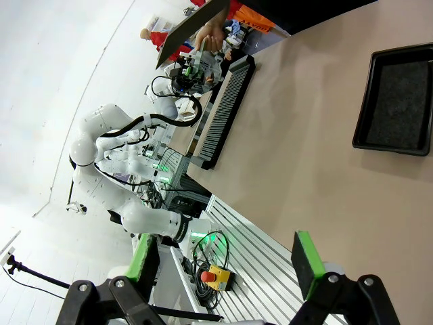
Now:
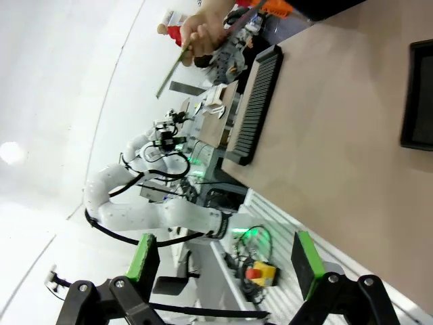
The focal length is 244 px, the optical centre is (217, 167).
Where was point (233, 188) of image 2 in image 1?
[198, 197]
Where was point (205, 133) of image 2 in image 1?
[175, 141]
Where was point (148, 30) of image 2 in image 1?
[131, 34]
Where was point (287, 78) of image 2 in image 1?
[255, 88]
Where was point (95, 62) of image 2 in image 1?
[76, 60]
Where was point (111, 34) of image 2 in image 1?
[95, 33]
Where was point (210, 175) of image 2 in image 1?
[176, 182]
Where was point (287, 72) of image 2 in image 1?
[256, 82]
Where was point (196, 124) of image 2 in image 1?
[168, 132]
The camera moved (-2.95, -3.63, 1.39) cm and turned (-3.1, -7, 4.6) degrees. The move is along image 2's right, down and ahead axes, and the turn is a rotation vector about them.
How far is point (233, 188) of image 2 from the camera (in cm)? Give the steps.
Same point in image 1: (198, 197)
Lens distortion: small
With the camera's turn undone = (198, 197) rotated by (3.1, 7, -4.6) degrees = (230, 184)
Parallax in y = 184 - 188 = -4 px, too small to triangulate
Depth by eye ≈ 223.1 cm
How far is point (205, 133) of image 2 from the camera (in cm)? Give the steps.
Same point in image 1: (175, 141)
Lens distortion: small
With the camera's turn undone = (175, 141) rotated by (3.1, 7, -4.6) degrees = (203, 130)
Parallax in y = 130 - 133 = -3 px, too small to triangulate
Depth by eye ≈ 251.1 cm
